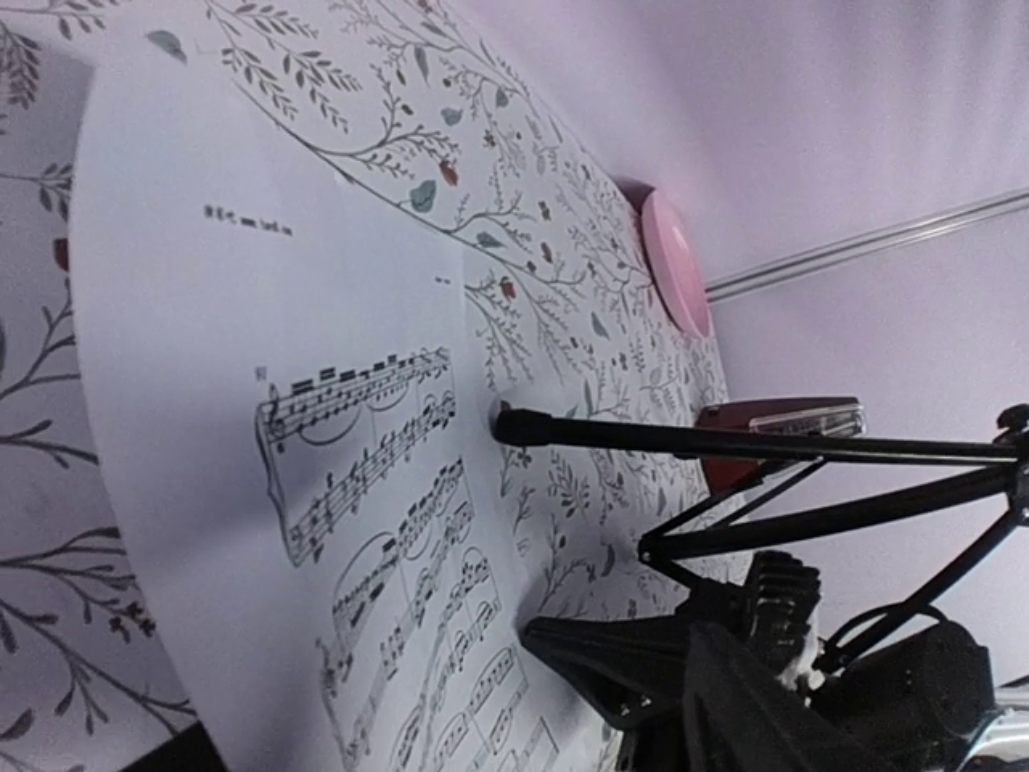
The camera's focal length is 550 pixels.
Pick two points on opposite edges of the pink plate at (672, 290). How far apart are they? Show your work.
Physical size ~ 17.9 cm
Edges: (650, 193), (697, 337)
Size in the image = sqrt((697 - 650)**2 + (337 - 193)**2) = 151 px
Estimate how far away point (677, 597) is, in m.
0.44
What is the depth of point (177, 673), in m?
0.11
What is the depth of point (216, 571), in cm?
13.2
